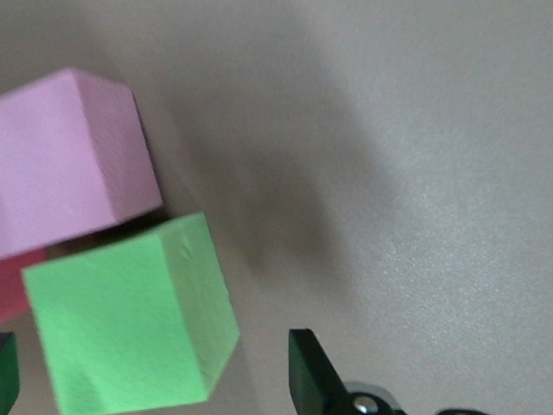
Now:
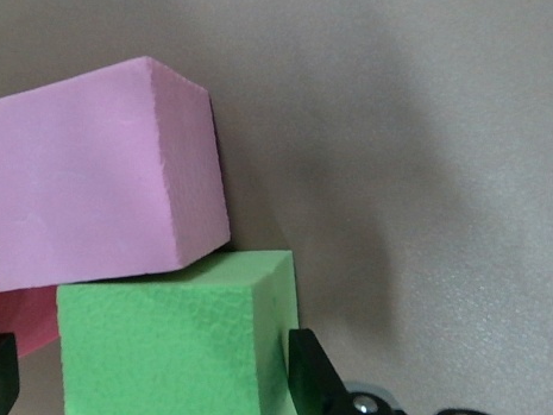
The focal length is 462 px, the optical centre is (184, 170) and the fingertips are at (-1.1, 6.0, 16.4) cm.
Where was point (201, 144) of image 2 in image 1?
[127, 129]
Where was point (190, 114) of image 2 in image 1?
[115, 108]
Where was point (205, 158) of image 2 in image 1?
[131, 140]
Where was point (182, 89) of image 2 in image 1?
[106, 89]
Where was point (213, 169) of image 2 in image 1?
[141, 149]
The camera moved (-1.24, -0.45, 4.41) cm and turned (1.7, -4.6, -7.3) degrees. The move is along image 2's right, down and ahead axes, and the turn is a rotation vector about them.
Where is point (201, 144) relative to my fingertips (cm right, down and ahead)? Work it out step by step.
Same point in image 1: (127, 129)
Lens distortion: small
With the camera's turn undone = (127, 129) rotated by (-1.7, 4.6, 7.3) degrees = (169, 138)
Shift in x = 169 - 201 = -32 px
Pixels from centre = 169 - 184 = -15 px
Depth = (focal length * move right - pixels from centre * move ahead) / shift = (462 * (-1.24) - (-15) * 4.41) / (-32) = (-572.88 - (-66.15)) / (-32) = -506.73 / (-32) = 15.8 cm
Right of the camera = (x - centre x) * depth / focal length = (201 - 184) * 15.8 / 462 = 0.6 cm
Down from the camera = (y - centre y) * depth / focal length = (144 - 170) * 15.8 / 462 = -0.9 cm
Offset = (right, down, depth) - fingertips = (0.6, -0.9, 15.8) - (-1.1, 6.0, 16.4) = (1.7, -6.9, -0.6) cm
If I closed now, would that point be between the fingertips? no
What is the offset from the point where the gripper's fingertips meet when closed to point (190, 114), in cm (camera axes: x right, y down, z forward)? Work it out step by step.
Same point in image 1: (115, 108)
Lens distortion: small
With the camera's turn undone = (115, 108) rotated by (-1.7, 4.6, 7.3) degrees = (160, 117)
Shift in x = 160 - 190 = -30 px
Pixels from centre = 160 - 184 = -24 px
Depth = (focal length * move right - pixels from centre * move ahead) / shift = (462 * (-1.24) - (-24) * 4.41) / (-30) = (-572.88 - (-105.84)) / (-30) = -467.04 / (-30) = 15.6 cm
Right of the camera = (x - centre x) * depth / focal length = (190 - 184) * 15.6 / 462 = 0.2 cm
Down from the camera = (y - centre y) * depth / focal length = (114 - 170) * 15.6 / 462 = -1.9 cm
Offset = (right, down, depth) - fingertips = (0.2, -1.9, 15.6) - (-1.1, 6.0, 16.4) = (1.3, -7.9, -0.8) cm
If I closed now, would that point be between the fingertips? no
